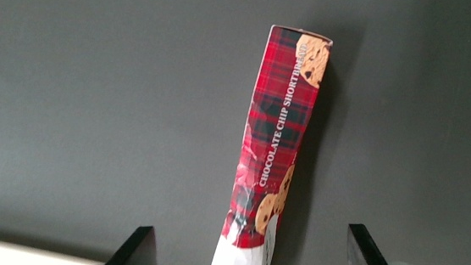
Left or right: where is the tartan carton at (279,142) relative to the jaws? Answer: right
Distance of the tartan carton at (279,142) from the lens in cm? Round it. Write numbers in words. Answer: twenty-one centimetres
In this camera frame, is the tartan carton at (279,142) above or below where the gripper is pointing, i.e. should it move up or down? Answer: up
